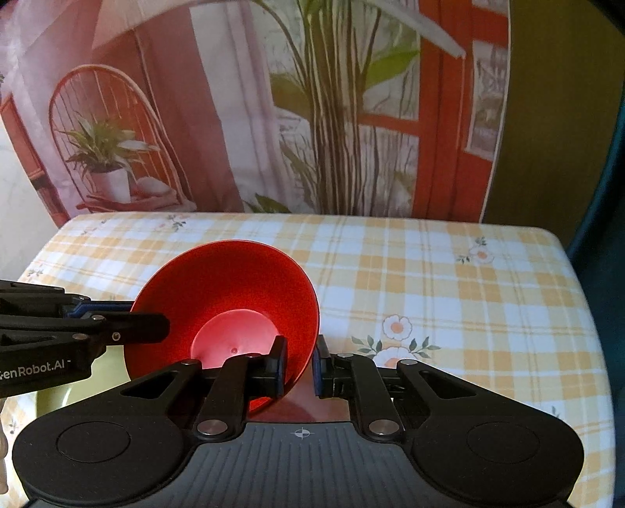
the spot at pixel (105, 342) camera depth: 12.3 cm
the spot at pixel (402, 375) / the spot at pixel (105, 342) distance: 13.8 cm
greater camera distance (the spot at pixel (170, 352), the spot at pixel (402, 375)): The spot at pixel (170, 352)
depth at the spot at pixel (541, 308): 23.0 cm
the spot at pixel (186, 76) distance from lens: 33.9 cm
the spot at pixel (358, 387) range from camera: 7.5 cm
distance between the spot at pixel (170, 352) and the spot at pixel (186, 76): 39.4 cm
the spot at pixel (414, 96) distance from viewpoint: 28.5 cm
